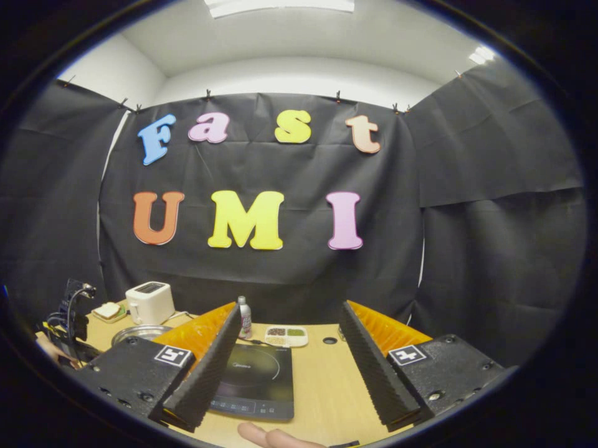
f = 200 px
When the spot at pixel (238, 279) and the spot at pixel (349, 93) are compared by camera distance, the farther is the spot at pixel (349, 93).
Between the spot at pixel (346, 251) and the spot at pixel (421, 231), the distance is 45 centimetres.
The distance between the camera and the spot at pixel (403, 255) comes out to 93 centimetres.
